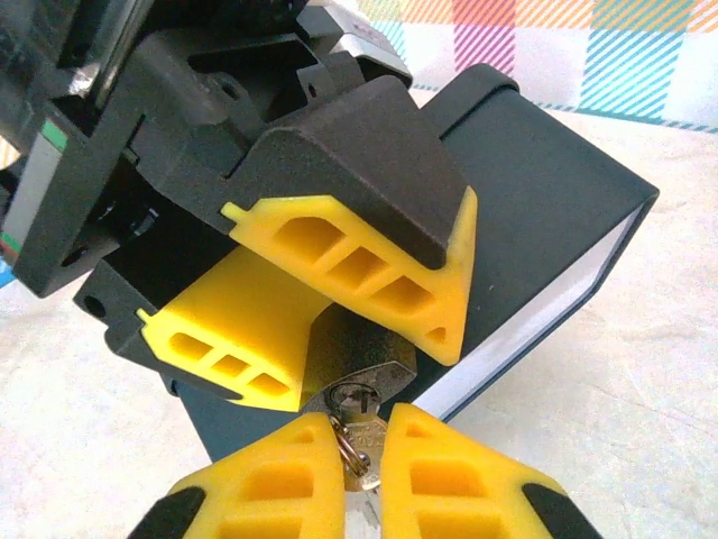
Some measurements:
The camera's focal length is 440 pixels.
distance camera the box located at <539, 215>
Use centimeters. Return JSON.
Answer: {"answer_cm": 12.9}
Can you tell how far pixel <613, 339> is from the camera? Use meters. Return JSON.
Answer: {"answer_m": 0.291}
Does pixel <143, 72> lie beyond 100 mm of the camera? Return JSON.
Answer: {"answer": false}
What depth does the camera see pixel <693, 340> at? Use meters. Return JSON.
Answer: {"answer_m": 0.278}
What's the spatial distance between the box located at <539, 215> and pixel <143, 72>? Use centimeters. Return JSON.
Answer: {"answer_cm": 10.9}
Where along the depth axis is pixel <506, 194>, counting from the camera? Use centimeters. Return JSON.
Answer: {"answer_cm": 13.5}
